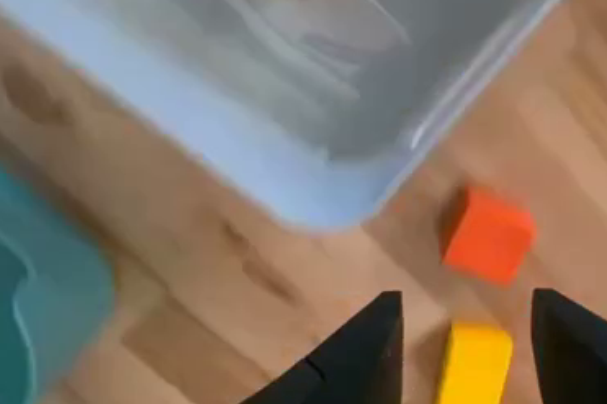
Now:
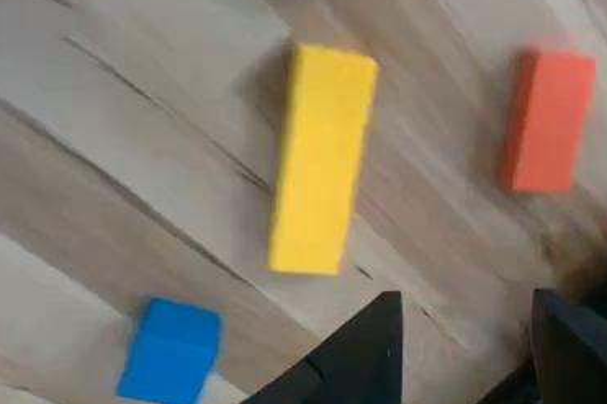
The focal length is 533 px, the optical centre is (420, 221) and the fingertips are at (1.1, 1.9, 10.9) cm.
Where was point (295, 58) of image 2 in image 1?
[451, 331]
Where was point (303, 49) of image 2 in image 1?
[456, 325]
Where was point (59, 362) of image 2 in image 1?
out of view
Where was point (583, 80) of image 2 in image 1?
out of view
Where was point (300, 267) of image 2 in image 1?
out of view
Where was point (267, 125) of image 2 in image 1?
[426, 378]
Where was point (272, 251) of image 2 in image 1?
out of view
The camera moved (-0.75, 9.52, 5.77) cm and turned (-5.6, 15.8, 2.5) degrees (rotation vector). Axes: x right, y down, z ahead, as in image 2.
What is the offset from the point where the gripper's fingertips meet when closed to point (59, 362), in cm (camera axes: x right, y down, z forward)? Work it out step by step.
Match in image 1: out of view, so can't triangulate
Depth ≈ 22.0 cm
Right of the camera ≈ -15.1 cm
Down from the camera ≈ 5.9 cm
From the fingertips = (right, down, depth) − fingertips = (-15.1, 5.9, 22.0) − (1.1, 1.9, 10.9) = (-16.2, 4.0, 11.1) cm
Between the fingers? no
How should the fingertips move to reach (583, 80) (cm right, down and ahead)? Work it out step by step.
Match in image 1: out of view, so can't triangulate
Depth ≈ 22.7 cm
Right of the camera = (x − centre x) × depth / focal length = (583 − 420) × 22.7 / 533 = 6.9 cm
Down from the camera = (y − centre y) × depth / focal length = (80 − 221) × 22.7 / 533 = -6.0 cm
From the fingertips = (right, down, depth) − fingertips = (6.9, -6.0, 22.7) − (1.1, 1.9, 10.9) = (5.8, -7.9, 11.8) cm
Between the fingers? no
